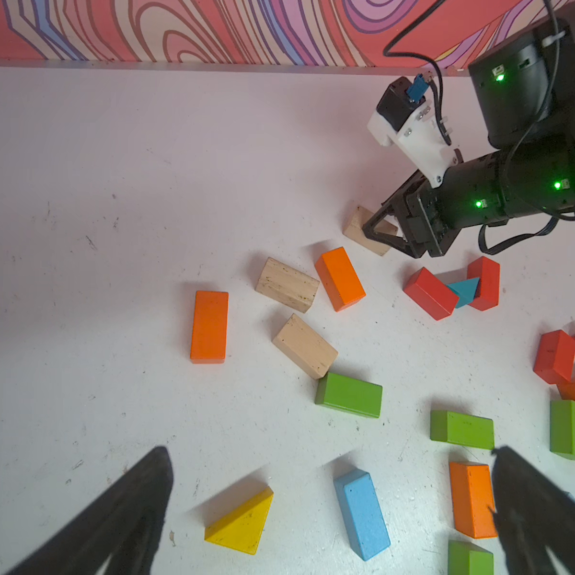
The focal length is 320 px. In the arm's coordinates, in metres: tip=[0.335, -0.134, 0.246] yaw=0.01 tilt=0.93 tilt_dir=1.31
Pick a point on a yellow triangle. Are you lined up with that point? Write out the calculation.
Yellow triangle: pixel (237, 530)
Where the gripper would land if lowered straight down: (244, 443)
Error right in the image ≈ -0.003 m
Error up in the image ≈ -0.057 m
Image right, in the arm's axes = (cos(yaw), sin(yaw)) = (cos(0.01), sin(0.01)) = (1.000, 0.010)
Image up, in the arm's axes = (-sin(yaw), cos(yaw)) = (-0.010, 1.000)
Move = error right · image right + error up · image up = -0.003 · (1.000, 0.010) + (-0.057) · (-0.010, 1.000) = (-0.002, -0.057) m
New position = tip + move = (0.335, -0.134) + (-0.002, -0.057) = (0.333, -0.191) m
Distance to move = √((-0.002)² + (-0.057)²) = 0.057 m
Lined up (within 0.02 m)? 0.057 ≥ 0.02, so no
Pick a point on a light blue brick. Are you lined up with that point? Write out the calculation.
Light blue brick: pixel (359, 504)
Where the gripper would land if lowered straight down: (244, 443)
Error right in the image ≈ 0.102 m
Error up in the image ≈ -0.047 m
Image right, in the arm's axes = (cos(yaw), sin(yaw)) = (cos(0.01), sin(0.01)) = (1.000, 0.010)
Image up, in the arm's axes = (-sin(yaw), cos(yaw)) = (-0.010, 1.000)
Move = error right · image right + error up · image up = 0.102 · (1.000, 0.010) + (-0.047) · (-0.010, 1.000) = (0.102, -0.046) m
New position = tip + move = (0.335, -0.134) + (0.102, -0.046) = (0.437, -0.180) m
Distance to move = √(0.102² + (-0.046)²) = 0.112 m
Lined up (within 0.02 m)? 0.112 ≥ 0.02, so no
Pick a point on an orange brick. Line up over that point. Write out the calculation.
Orange brick: pixel (470, 476)
Where the gripper would land if lowered straight down: (244, 443)
Error right in the image ≈ 0.225 m
Error up in the image ≈ -0.030 m
Image right, in the arm's axes = (cos(yaw), sin(yaw)) = (cos(0.01), sin(0.01)) = (1.000, 0.010)
Image up, in the arm's axes = (-sin(yaw), cos(yaw)) = (-0.010, 1.000)
Move = error right · image right + error up · image up = 0.225 · (1.000, 0.010) + (-0.030) · (-0.010, 1.000) = (0.225, -0.028) m
New position = tip + move = (0.335, -0.134) + (0.225, -0.028) = (0.560, -0.162) m
Distance to move = √(0.225² + (-0.028)²) = 0.227 m
Already lined up (within 0.02 m)? 0.227 ≥ 0.02, so no
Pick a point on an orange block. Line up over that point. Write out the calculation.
Orange block: pixel (342, 286)
Where the gripper would land if lowered straight down: (244, 443)
Error right in the image ≈ 0.088 m
Error up in the image ≈ 0.146 m
Image right, in the arm's axes = (cos(yaw), sin(yaw)) = (cos(0.01), sin(0.01)) = (1.000, 0.010)
Image up, in the arm's axes = (-sin(yaw), cos(yaw)) = (-0.010, 1.000)
Move = error right · image right + error up · image up = 0.088 · (1.000, 0.010) + 0.146 · (-0.010, 1.000) = (0.087, 0.147) m
New position = tip + move = (0.335, -0.134) + (0.087, 0.147) = (0.422, 0.013) m
Distance to move = √(0.087² + 0.147²) = 0.171 m
Already lined up (within 0.02 m)? 0.171 ≥ 0.02, so no
